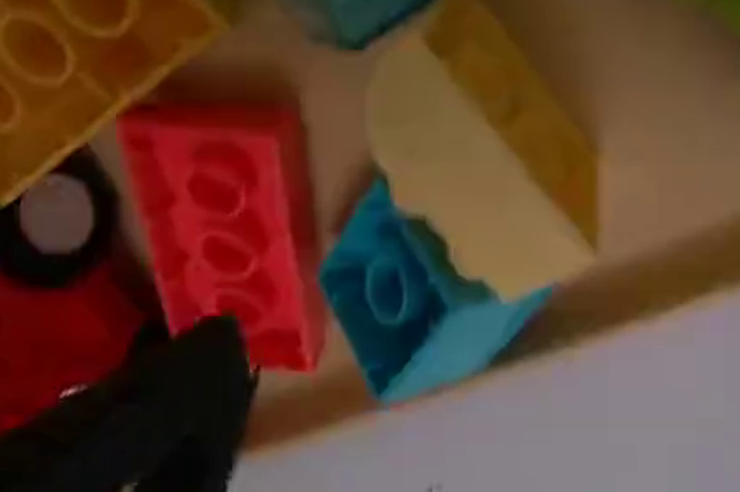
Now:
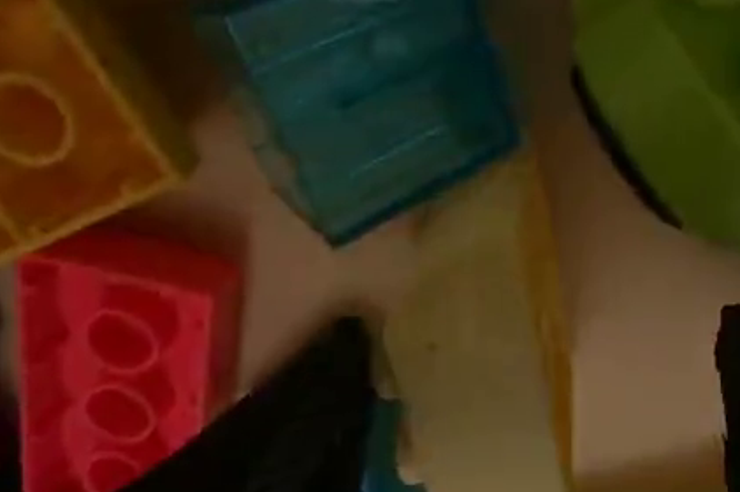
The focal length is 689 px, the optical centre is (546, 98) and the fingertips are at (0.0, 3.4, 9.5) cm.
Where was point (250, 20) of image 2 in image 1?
out of view
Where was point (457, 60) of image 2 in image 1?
out of view
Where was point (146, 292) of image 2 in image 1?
[224, 146]
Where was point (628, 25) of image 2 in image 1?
out of view
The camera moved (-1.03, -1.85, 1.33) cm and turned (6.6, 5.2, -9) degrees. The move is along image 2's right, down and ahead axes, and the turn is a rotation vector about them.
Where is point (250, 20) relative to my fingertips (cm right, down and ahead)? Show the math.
Same point in image 1: out of view, so can't triangulate
Depth by eye ≈ 7.8 cm
Right of the camera = (x - centre x) · depth / focal length = (250 - 546) · 7.8 / 689 = -3.4 cm
Down from the camera = (y - centre y) · depth / focal length = (20 - 98) · 7.8 / 689 = -0.9 cm
Offset = (right, down, depth) - fingertips = (-3.4, -0.9, 7.8) - (0.0, 3.4, 9.5) = (-3.4, -4.3, -1.7) cm
Between the fingers? no
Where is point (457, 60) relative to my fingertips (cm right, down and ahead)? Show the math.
Same point in image 1: out of view, so can't triangulate
Depth by eye ≈ 9.1 cm
Right of the camera = (x - centre x) · depth / focal length = (457 - 546) · 9.1 / 689 = -1.2 cm
Down from the camera = (y - centre y) · depth / focal length = (60 - 98) · 9.1 / 689 = -0.5 cm
Offset = (right, down, depth) - fingertips = (-1.2, -0.5, 9.1) - (0.0, 3.4, 9.5) = (-1.2, -3.9, -0.4) cm
Between the fingers? no
